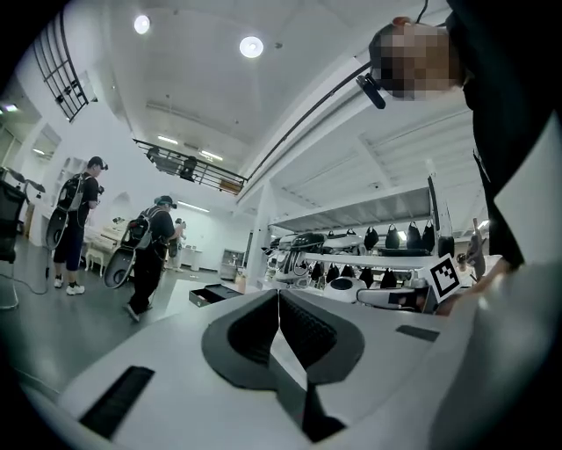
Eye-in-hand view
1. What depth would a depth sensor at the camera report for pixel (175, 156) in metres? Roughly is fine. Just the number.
3.5
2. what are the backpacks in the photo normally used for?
carrying things on your back
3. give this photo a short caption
people working in a bright white room
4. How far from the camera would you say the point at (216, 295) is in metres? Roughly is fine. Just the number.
0.7
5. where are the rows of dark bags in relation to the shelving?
the dark bags are on the shelves of the rack.
